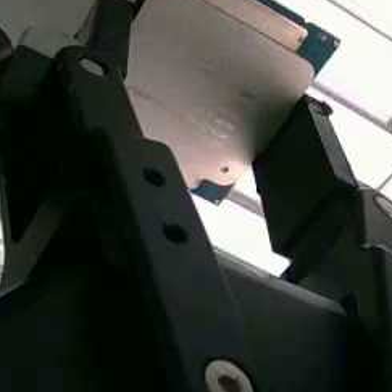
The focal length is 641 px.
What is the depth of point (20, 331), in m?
0.067
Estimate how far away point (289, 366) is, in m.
0.076
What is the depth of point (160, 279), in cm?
6.9
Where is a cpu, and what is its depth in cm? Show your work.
Pixel: (224, 87)
Endpoints: (131, 26), (280, 125)
Size in the image = √((280 - 131)² + (125 - 26)²) = 179 px
Real size ≈ 4.1 cm
Depth = focal length × real size / size in the image = 641 × 4.1 / 179 = 14.7 cm
